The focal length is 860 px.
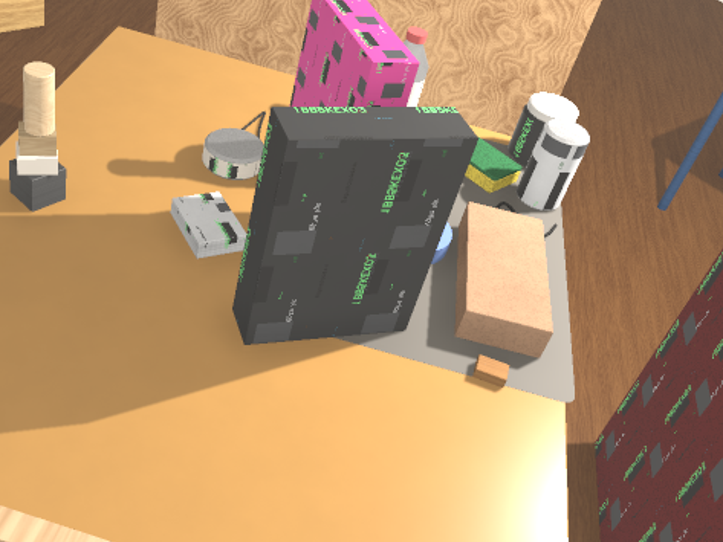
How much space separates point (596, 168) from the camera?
9.008 ft

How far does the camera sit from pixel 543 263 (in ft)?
3.654

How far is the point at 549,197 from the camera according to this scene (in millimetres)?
1269

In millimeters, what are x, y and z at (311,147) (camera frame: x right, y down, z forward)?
(-46, -114, 787)

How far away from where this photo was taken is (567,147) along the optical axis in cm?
121.4

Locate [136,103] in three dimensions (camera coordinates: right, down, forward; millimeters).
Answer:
(-336, -252, 1261)

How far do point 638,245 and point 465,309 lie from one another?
159.7 cm

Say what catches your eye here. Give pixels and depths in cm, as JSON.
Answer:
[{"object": "cylinder", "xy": [38, 98], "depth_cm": 94.1}, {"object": "block", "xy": [35, 144], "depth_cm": 98.0}, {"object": "box", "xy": [208, 225], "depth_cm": 104.5}]

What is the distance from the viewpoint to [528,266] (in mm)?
1101

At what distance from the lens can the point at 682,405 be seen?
1.494 meters

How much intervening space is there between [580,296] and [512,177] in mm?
990

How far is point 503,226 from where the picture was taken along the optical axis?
115.5 centimetres

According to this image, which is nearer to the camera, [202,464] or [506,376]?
[202,464]

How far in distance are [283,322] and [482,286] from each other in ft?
0.843

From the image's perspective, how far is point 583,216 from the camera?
8.266ft

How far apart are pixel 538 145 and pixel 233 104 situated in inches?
18.19

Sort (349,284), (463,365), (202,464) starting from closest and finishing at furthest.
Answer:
(202,464) < (349,284) < (463,365)

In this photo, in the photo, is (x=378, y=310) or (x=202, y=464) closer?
(x=202, y=464)
